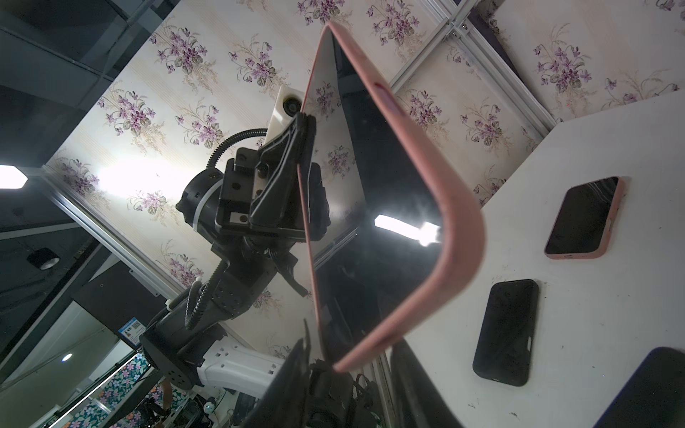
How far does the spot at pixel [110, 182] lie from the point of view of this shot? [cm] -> 65.3 cm
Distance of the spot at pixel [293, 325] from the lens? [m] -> 0.722 m
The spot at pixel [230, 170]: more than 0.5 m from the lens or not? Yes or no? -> no
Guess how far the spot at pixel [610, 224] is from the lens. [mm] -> 341 mm
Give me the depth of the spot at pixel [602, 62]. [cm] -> 49.9 cm
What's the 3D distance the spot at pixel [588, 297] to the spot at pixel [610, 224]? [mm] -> 114 mm
